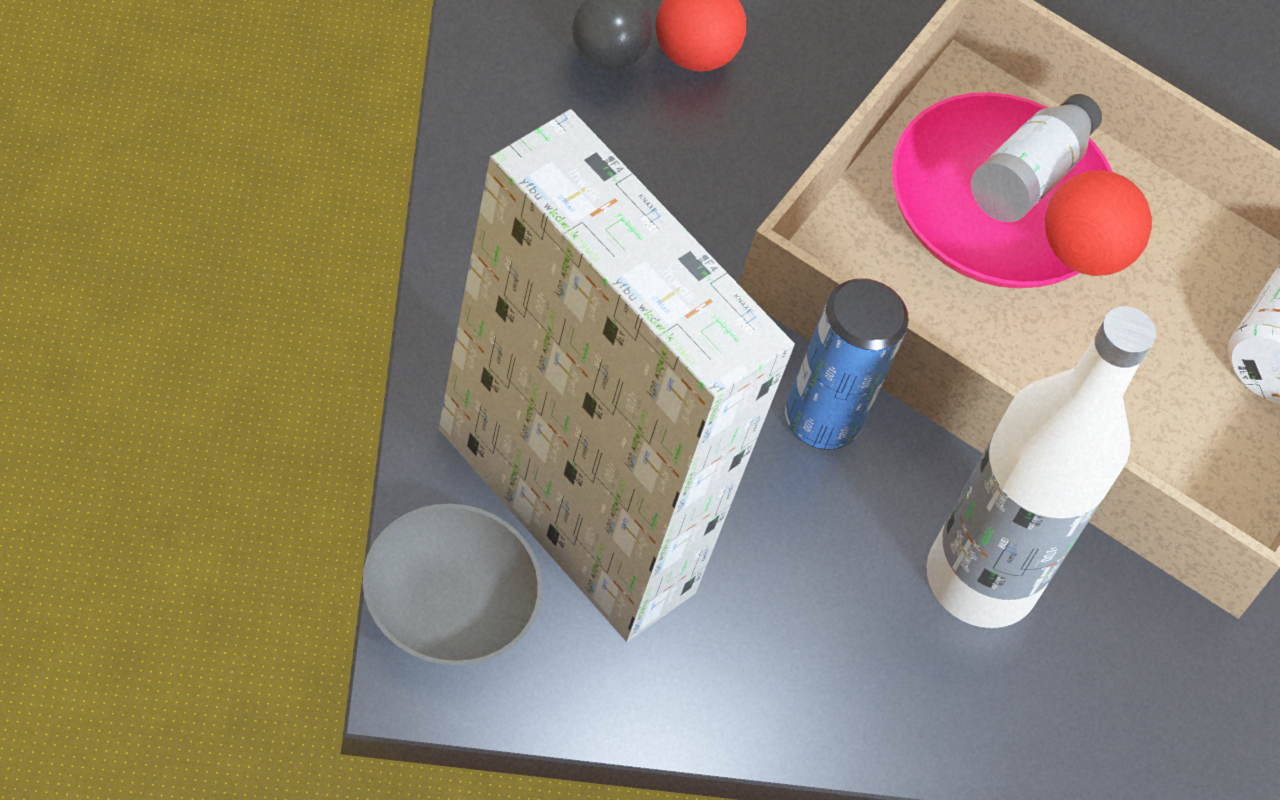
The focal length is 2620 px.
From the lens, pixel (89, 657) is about 259 centimeters away.
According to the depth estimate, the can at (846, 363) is 165 centimeters from the camera.
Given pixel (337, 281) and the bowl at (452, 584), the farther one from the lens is pixel (337, 281).
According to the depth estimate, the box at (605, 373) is 147 centimeters from the camera.
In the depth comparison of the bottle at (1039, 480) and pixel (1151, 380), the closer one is the bottle at (1039, 480).
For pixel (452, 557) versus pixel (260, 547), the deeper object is pixel (260, 547).
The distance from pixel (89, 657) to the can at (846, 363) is 119 centimeters.
